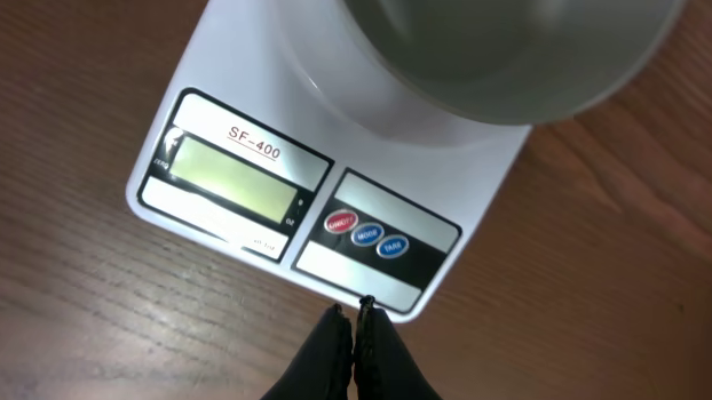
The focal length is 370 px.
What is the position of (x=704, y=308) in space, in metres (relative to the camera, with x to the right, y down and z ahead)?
(0.246, 0.076, 0.260)

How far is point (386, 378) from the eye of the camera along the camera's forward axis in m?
0.062

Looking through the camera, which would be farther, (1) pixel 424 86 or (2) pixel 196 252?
(2) pixel 196 252

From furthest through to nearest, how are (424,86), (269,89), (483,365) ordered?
(483,365), (269,89), (424,86)

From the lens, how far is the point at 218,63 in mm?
147

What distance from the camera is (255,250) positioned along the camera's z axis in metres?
0.171

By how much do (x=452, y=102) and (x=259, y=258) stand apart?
0.364 ft

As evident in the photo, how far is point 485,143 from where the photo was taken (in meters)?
0.176

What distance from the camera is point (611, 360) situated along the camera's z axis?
0.249m

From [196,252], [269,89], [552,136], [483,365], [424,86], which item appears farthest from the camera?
[483,365]

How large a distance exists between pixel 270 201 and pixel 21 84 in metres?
0.113

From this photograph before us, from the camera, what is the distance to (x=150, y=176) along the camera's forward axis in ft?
0.506

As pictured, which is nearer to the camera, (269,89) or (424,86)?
(424,86)

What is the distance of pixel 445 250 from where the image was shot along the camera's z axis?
0.610 ft

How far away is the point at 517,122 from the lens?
10.7 centimetres

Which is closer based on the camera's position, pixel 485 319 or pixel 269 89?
pixel 269 89

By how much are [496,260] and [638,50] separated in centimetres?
13.0

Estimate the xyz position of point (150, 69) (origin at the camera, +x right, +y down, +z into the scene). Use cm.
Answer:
(-9.0, -5.7, 16.2)

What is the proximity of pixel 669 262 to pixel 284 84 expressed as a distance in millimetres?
269

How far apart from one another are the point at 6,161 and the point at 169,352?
11.3 centimetres

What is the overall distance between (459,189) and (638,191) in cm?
13.4

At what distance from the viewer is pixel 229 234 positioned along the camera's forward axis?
6.57 inches

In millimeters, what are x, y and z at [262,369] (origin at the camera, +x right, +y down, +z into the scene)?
(-50, 91, 199)
